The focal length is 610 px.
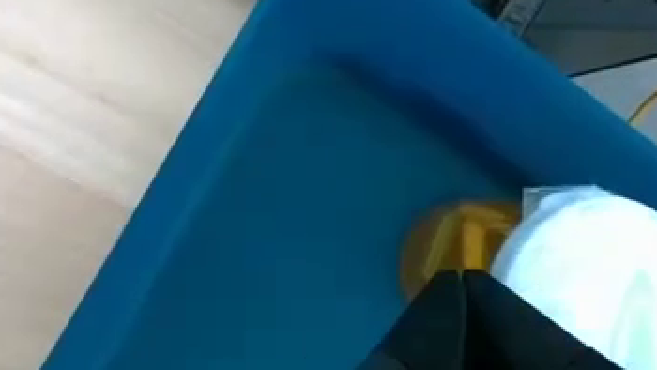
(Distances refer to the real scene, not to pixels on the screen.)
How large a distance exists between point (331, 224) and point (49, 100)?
7.3 cm

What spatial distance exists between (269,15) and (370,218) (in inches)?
3.13

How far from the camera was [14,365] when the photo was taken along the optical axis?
0.492 feet

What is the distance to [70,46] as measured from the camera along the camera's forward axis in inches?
5.91

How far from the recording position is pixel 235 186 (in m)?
0.156

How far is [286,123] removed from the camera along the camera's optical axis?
0.517 ft

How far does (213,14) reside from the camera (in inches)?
6.15

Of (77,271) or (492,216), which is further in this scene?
(77,271)

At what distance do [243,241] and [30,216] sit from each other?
0.049m

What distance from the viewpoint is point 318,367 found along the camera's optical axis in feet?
0.529

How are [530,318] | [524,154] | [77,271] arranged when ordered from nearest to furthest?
1. [530,318]
2. [524,154]
3. [77,271]

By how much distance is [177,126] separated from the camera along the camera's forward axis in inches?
6.12

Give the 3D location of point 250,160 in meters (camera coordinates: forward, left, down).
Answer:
(0.157, 0.019, -0.006)

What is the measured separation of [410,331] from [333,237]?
83 millimetres

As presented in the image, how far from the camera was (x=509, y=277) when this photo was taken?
10.6 centimetres

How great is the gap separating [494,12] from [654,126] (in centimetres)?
104.4

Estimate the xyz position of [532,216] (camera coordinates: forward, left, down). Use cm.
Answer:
(11.0, -3.8, 0.6)

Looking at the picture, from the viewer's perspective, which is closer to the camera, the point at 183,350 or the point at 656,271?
the point at 656,271

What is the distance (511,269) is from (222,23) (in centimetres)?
9.5

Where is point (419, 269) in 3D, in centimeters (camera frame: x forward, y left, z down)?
(14.9, -2.3, 2.1)

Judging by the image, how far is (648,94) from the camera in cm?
101.9

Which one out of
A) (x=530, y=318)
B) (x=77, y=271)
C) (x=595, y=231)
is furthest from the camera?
(x=77, y=271)

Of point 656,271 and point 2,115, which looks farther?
point 2,115
